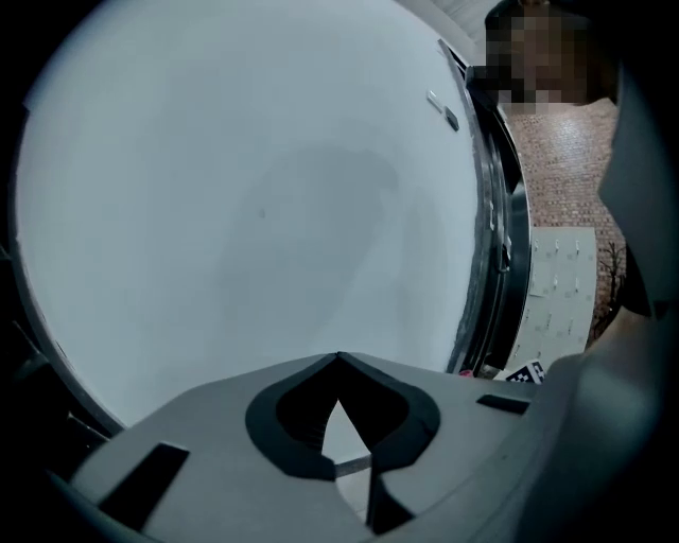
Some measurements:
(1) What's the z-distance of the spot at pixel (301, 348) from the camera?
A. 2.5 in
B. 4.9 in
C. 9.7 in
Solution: C
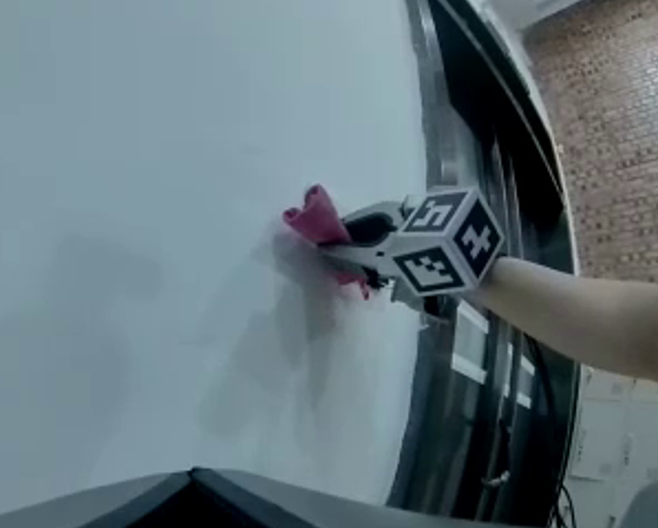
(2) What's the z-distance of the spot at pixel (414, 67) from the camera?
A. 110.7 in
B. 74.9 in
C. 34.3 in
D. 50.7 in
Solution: C
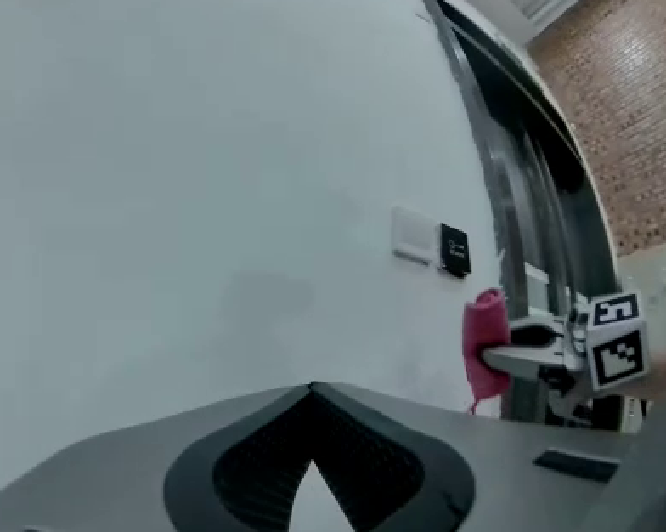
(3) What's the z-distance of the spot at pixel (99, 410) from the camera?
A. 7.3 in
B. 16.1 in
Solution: A
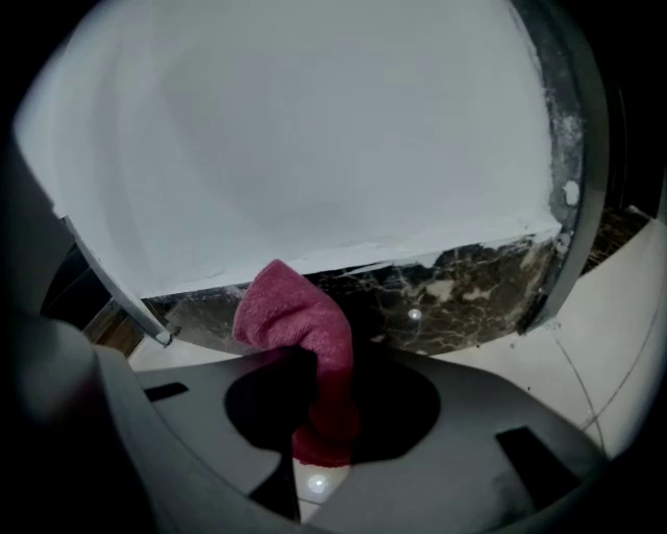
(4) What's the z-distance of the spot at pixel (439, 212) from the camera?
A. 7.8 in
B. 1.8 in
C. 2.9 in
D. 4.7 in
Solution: C
